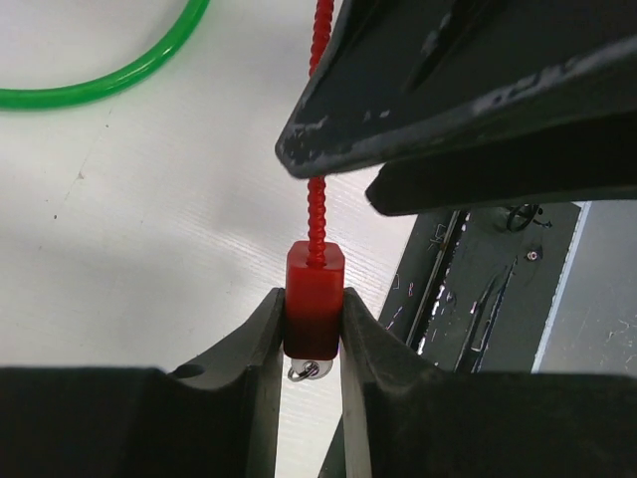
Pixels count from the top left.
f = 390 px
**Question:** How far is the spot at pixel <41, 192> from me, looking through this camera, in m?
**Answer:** About 0.243 m.

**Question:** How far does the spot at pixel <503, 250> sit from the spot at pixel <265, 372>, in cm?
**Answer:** I'd say 31.6 cm.

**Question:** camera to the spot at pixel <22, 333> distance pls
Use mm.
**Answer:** Its depth is about 240 mm.

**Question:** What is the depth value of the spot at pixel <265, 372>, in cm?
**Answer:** 8.8 cm from the camera.

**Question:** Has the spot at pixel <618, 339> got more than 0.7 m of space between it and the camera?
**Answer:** No

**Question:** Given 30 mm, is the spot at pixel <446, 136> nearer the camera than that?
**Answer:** No

